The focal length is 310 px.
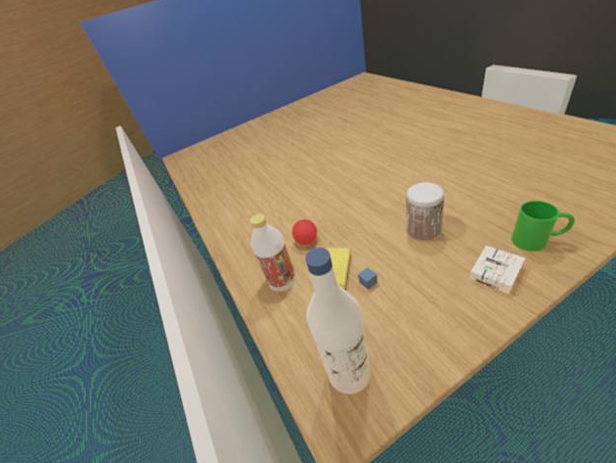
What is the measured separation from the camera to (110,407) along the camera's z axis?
138.9 cm

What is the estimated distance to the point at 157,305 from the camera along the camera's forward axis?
178.4cm

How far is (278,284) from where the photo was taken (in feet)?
2.33

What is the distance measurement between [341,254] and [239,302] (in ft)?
0.87

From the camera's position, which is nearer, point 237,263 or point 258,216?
point 258,216

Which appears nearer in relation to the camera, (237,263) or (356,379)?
(356,379)

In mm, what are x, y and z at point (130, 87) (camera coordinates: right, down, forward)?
(-718, -581, 1272)

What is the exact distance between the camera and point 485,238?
71.8cm

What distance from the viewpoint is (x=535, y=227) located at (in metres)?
0.63

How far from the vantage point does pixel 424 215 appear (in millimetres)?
697

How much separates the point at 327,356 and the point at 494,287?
0.38 meters

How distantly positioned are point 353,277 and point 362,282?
3.4cm

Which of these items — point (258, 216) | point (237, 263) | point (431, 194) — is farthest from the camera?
point (237, 263)

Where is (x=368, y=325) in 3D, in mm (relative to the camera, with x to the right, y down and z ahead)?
(118, 185, 618)

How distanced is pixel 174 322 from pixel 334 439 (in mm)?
308

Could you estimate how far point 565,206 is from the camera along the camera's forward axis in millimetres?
740

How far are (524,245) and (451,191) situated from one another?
0.25 metres

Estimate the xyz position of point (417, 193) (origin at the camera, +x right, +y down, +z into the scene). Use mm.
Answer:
(244, -85, 704)

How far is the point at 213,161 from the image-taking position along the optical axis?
1.33 m

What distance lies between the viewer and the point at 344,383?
1.655 feet

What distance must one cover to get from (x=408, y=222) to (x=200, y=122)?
114.6 cm

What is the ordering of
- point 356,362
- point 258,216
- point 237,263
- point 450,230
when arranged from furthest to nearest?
point 237,263, point 450,230, point 258,216, point 356,362
